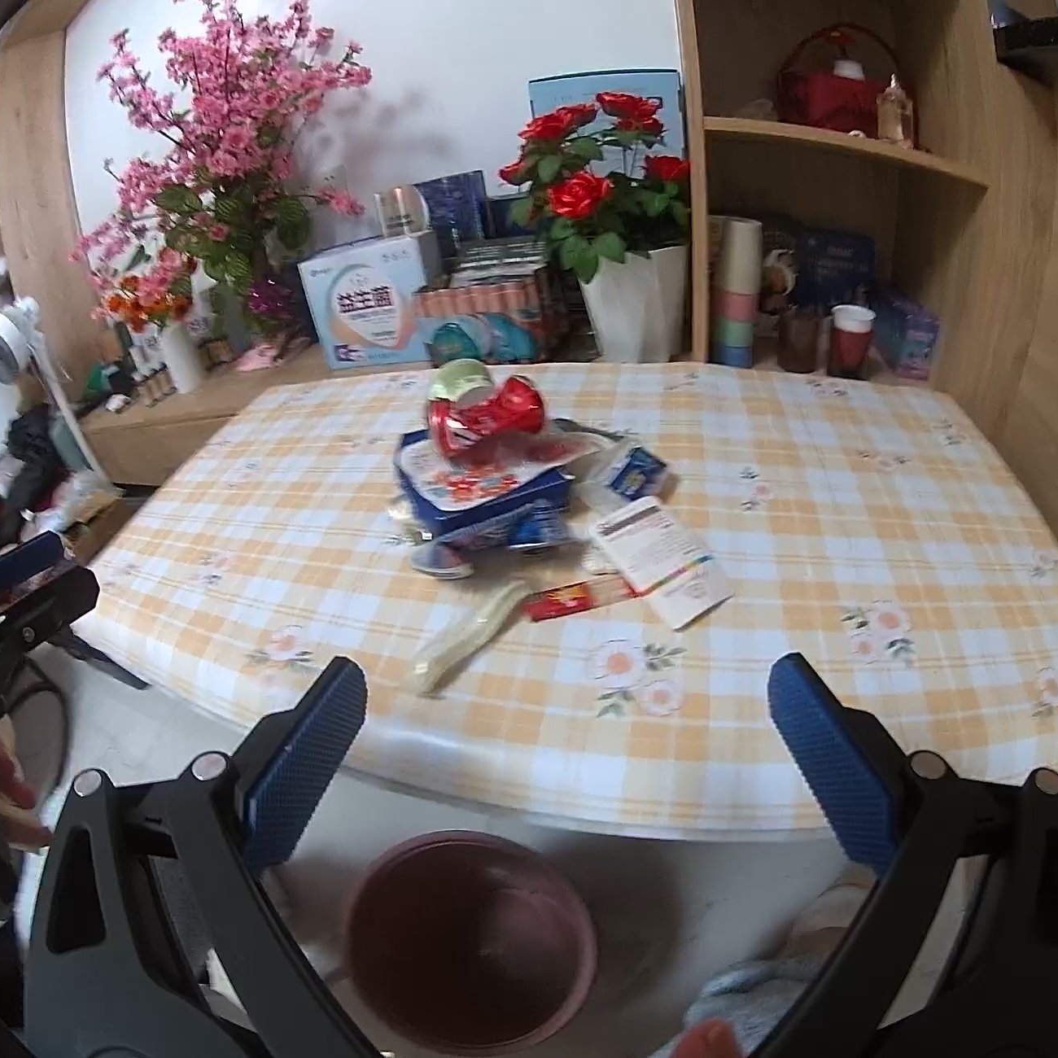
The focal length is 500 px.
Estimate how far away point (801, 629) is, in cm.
33.1
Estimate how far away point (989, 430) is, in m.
0.585
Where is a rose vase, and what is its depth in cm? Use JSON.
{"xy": [632, 300], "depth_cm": 65.3}
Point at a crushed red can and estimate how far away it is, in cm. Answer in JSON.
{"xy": [487, 417], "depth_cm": 41.2}
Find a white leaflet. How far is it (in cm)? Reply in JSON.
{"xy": [663, 562], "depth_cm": 36.9}
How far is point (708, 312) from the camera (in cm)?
66.2
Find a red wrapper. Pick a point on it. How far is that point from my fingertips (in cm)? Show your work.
Where the fingertips would meet: at (573, 660), depth ≈ 12.9 cm
Red wrapper: at (560, 601), depth ≈ 36.4 cm
Ahead = object depth - fingertip depth = 36.4 - 12.9 = 23.5 cm
Right of the fingertips ≈ -0.8 cm
Down from the fingertips ≈ 2.2 cm
Distance = sqrt(ahead^2 + right^2 + down^2) = sqrt(23.5^2 + (-0.8)^2 + 2.2^2) = 23.6 cm
